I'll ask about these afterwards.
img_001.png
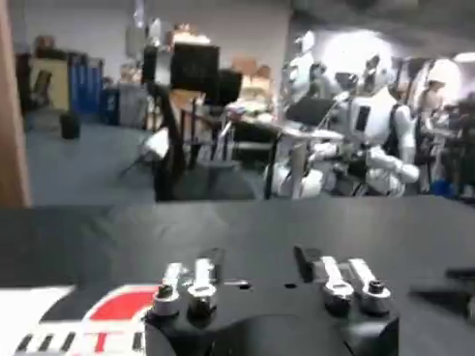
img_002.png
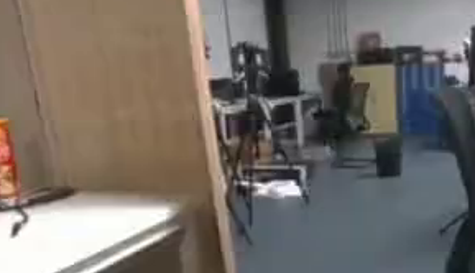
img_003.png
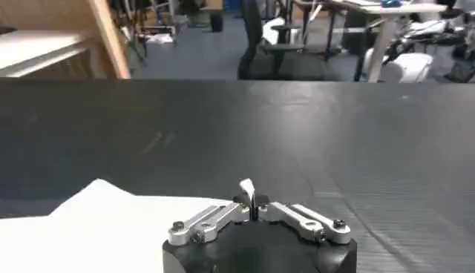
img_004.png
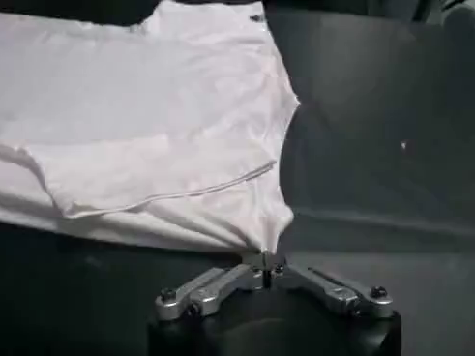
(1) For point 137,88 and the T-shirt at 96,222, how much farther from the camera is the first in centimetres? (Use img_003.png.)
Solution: The gap is 27 cm.
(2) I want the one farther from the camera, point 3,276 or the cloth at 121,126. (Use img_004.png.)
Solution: The farther one is the cloth at 121,126.
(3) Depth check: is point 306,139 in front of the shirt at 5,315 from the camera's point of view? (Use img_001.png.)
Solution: No.
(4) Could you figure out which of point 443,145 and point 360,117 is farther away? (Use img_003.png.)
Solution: I'd go with point 360,117.
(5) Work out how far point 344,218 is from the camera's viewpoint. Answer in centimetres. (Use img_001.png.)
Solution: Around 57 cm.
